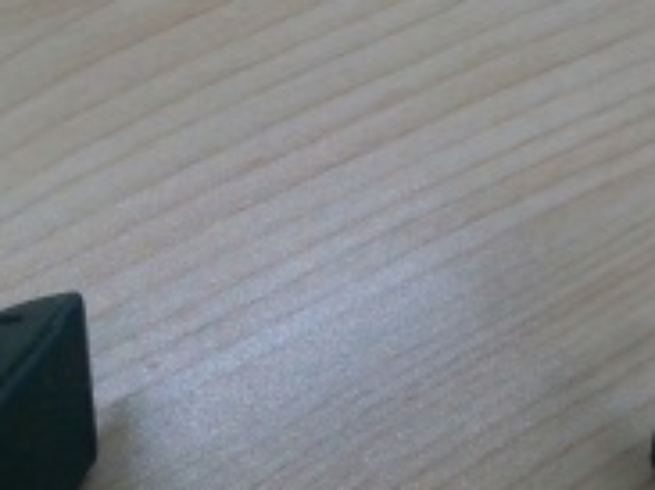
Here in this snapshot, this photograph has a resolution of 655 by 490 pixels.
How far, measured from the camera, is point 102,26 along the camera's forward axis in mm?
150

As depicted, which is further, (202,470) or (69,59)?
(69,59)

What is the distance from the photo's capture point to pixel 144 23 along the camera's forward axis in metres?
0.15

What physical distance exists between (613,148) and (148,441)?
9.2 centimetres

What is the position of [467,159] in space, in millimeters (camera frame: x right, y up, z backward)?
(24, 14, -136)

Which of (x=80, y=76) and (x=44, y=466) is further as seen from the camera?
(x=80, y=76)

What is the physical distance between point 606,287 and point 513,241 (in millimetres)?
16

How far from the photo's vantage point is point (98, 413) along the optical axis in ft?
0.36

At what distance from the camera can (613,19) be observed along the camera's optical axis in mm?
154

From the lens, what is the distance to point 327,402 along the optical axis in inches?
4.40

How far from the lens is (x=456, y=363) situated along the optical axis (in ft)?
0.38

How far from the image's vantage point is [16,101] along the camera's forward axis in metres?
0.14

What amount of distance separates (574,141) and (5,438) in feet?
0.35

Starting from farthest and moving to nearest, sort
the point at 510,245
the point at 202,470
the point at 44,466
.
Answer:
the point at 510,245, the point at 202,470, the point at 44,466

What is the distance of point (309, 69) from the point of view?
145 millimetres

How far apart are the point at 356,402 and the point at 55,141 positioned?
0.229ft

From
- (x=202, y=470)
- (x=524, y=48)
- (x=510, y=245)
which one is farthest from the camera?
(x=524, y=48)

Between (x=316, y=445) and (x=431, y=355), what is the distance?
0.02m

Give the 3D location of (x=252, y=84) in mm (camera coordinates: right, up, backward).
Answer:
(-14, 29, -143)

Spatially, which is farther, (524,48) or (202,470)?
(524,48)

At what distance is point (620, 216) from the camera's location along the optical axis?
0.13 metres

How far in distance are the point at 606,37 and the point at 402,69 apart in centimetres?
4.0

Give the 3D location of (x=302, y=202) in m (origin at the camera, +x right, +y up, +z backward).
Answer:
(-0.004, 0.007, -0.130)
